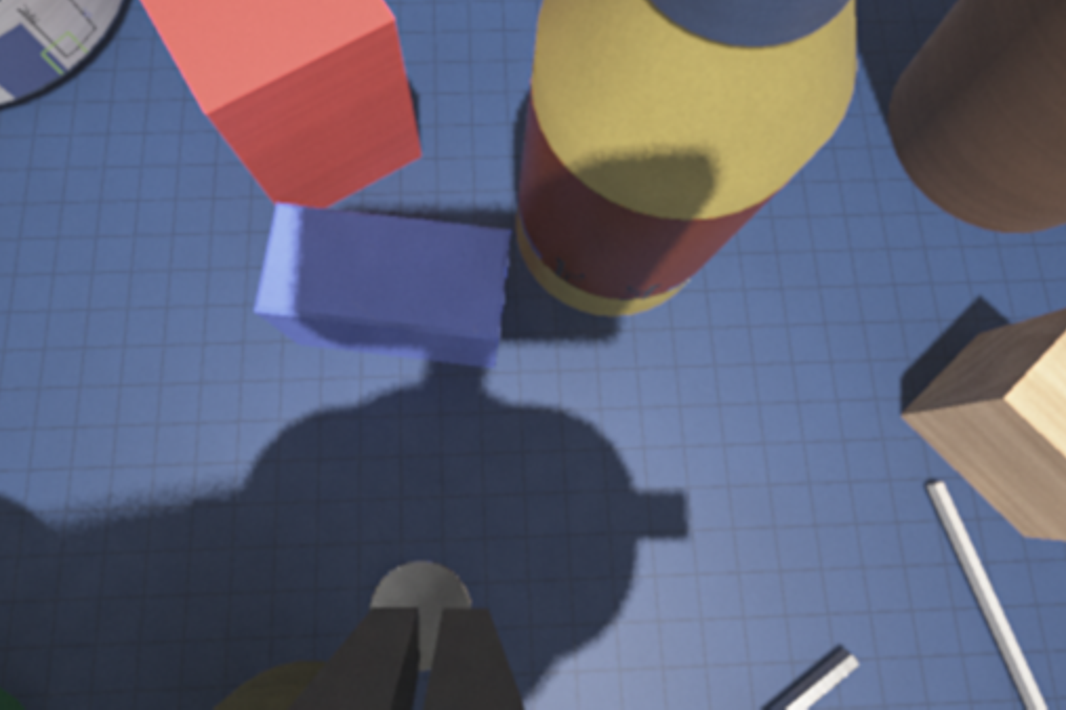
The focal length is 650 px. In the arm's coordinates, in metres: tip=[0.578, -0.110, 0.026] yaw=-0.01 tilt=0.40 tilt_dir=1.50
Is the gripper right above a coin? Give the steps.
Coin: at (425, 593)
Spot straight below the gripper: (454, 571)
Offset right in the image ≈ -0.006 m
Offset up in the image ≈ -0.004 m
Image right, in the arm's axes = (cos(yaw), sin(yaw)) = (cos(-0.01), sin(-0.01)) = (1.000, -0.010)
Image up, in the arm's axes = (-sin(yaw), cos(yaw)) = (0.010, 1.000)
Move = offset right · image right + offset up · image up = -0.006 · (1.000, -0.010) + (-0.004) · (0.010, 1.000) = (-0.006, -0.004) m
Goal = tip + move = (0.578, -0.110) + (-0.006, -0.004) = (0.572, -0.114) m
Distance to move = √((-0.006)² + (-0.004)²) = 0.007 m
Lined up (within 0.02 m)? 0.007 < 0.02, so yes
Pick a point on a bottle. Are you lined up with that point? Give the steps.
Bottle: at (675, 110)
Spot straight below the gripper: (454, 571)
Offset right in the image ≈ 0.033 m
Offset up in the image ≈ 0.069 m
Image right, in the arm's axes = (cos(yaw), sin(yaw)) = (cos(-0.01), sin(-0.01)) = (1.000, -0.010)
Image up, in the arm's axes = (-sin(yaw), cos(yaw)) = (0.010, 1.000)
Move = offset right · image right + offset up · image up = 0.033 · (1.000, -0.010) + 0.069 · (0.010, 1.000) = (0.034, 0.069) m
Goal = tip + move = (0.578, -0.110) + (0.034, 0.069) = (0.612, -0.041) m
Distance to move = √(0.034² + 0.069²) = 0.077 m
Lined up (within 0.02 m)? 0.077 ≥ 0.02, so no
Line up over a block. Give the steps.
Block: at (385, 284)
Spot straight below the gripper: (454, 571)
Offset right in the image ≈ -0.013 m
Offset up in the image ≈ 0.060 m
Image right, in the arm's axes = (cos(yaw), sin(yaw)) = (cos(-0.01), sin(-0.01)) = (1.000, -0.010)
Image up, in the arm's axes = (-sin(yaw), cos(yaw)) = (0.010, 1.000)
Move = offset right · image right + offset up · image up = -0.013 · (1.000, -0.010) + 0.060 · (0.010, 1.000) = (-0.012, 0.060) m
Goal = tip + move = (0.578, -0.110) + (-0.012, 0.060) = (0.566, -0.050) m
Distance to move = √((-0.012)² + 0.060²) = 0.061 m
Lined up to begin with (within 0.02 m)? 0.061 ≥ 0.02, so no
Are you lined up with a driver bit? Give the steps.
Driver bit: at (818, 683)
Spot straight below the gripper: (454, 571)
Offset right in the image ≈ 0.081 m
Offset up in the image ≈ -0.023 m
Image right, in the arm's axes = (cos(yaw), sin(yaw)) = (cos(-0.01), sin(-0.01)) = (1.000, -0.010)
Image up, in the arm's axes = (-sin(yaw), cos(yaw)) = (0.010, 1.000)
Move = offset right · image right + offset up · image up = 0.081 · (1.000, -0.010) + (-0.023) · (0.010, 1.000) = (0.081, -0.024) m
Goal = tip + move = (0.578, -0.110) + (0.081, -0.024) = (0.659, -0.134) m
Distance to move = √(0.081² + (-0.024)²) = 0.084 m
Lined up (within 0.02 m)? 0.084 ≥ 0.02, so no
